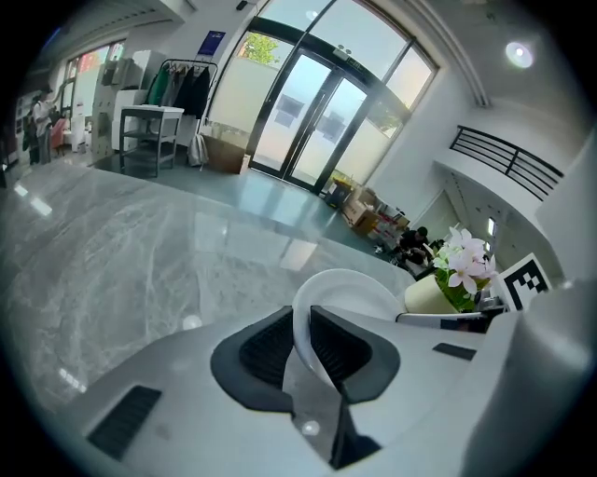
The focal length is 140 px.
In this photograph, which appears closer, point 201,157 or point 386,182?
point 201,157

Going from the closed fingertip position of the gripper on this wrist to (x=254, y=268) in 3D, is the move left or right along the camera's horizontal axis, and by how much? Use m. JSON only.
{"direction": "left", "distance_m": 0.065}

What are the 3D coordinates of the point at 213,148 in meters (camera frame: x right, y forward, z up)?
(-1.323, 1.717, 1.361)

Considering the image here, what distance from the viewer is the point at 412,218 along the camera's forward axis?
350.0 cm

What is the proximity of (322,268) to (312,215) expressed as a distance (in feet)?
6.58

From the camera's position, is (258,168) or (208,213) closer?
(208,213)

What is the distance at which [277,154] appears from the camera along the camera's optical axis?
2387 millimetres

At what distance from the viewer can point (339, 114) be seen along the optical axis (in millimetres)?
2022

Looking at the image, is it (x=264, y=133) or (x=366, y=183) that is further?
(x=366, y=183)

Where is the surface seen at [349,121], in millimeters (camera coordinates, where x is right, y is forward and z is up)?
(903, 2116, 2192)

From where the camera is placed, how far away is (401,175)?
2628 millimetres

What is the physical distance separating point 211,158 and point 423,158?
168.63 inches

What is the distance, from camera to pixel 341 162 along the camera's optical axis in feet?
8.67

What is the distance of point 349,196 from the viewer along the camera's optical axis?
281.2 cm

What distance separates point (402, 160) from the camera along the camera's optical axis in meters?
2.41

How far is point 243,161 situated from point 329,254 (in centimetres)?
233.8

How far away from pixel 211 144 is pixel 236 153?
421 millimetres

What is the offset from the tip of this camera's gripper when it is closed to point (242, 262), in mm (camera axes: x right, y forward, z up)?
(-78, 53, 24)

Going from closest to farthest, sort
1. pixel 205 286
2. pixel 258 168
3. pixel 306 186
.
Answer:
pixel 205 286 < pixel 258 168 < pixel 306 186

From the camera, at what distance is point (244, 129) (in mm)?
2009

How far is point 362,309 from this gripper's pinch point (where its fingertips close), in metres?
0.07

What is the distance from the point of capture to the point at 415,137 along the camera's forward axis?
6.794ft

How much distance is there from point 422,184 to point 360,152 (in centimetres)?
191.4

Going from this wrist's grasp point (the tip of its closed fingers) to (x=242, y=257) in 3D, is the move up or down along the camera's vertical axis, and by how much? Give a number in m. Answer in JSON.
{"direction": "up", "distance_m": 0.030}

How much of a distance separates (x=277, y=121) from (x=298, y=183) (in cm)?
123.7

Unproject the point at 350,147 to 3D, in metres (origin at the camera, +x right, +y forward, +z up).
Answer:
(0.985, 2.456, 1.822)

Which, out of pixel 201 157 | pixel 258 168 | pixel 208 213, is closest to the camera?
pixel 208 213
